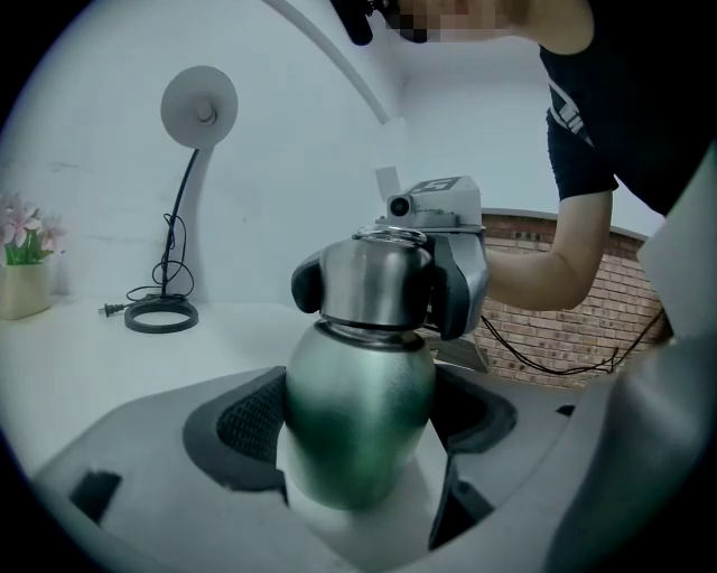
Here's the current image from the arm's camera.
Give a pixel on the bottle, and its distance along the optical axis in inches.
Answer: (360, 381), 2.6 inches
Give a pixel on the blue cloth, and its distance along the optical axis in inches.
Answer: I'd need a view that shows the blue cloth, and this one doesn't.
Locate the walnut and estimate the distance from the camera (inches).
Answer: I can't see the walnut here.
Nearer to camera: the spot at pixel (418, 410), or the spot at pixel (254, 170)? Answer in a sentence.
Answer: Between the spot at pixel (254, 170) and the spot at pixel (418, 410), the nearer to the camera turns out to be the spot at pixel (418, 410).
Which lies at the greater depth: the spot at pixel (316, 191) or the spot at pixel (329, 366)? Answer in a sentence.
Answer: Of the spot at pixel (316, 191) and the spot at pixel (329, 366), the one sitting further away is the spot at pixel (316, 191).
